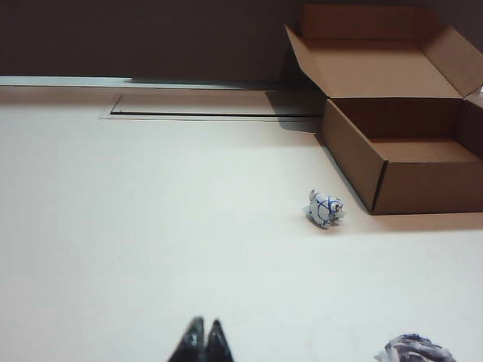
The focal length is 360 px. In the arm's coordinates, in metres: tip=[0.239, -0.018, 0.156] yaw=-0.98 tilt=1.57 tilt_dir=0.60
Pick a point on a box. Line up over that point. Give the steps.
Box: pixel (427, 183)
Where the gripper would land: below the image
Error right in the image ~ 0.191 m
Error up in the image ~ 0.256 m
Image right, in the arm's axes = (cos(yaw), sin(yaw)) = (cos(-0.98), sin(-0.98)) = (0.557, -0.830)
Image up, in the arm's axes = (-sin(yaw), cos(yaw)) = (0.830, 0.557)
Move = error right * image right + error up * image up = 0.191 * (0.557, -0.830) + 0.256 * (0.830, 0.557) = (0.319, -0.016) m
New position = tip + move = (0.239, -0.018) + (0.319, -0.016) = (0.558, -0.034) m
Length of the move = sqrt(0.319**2 + (-0.016)**2) = 0.319 m
Lined up to begin with (within 0.02 m)? 0.319 >= 0.02, so no
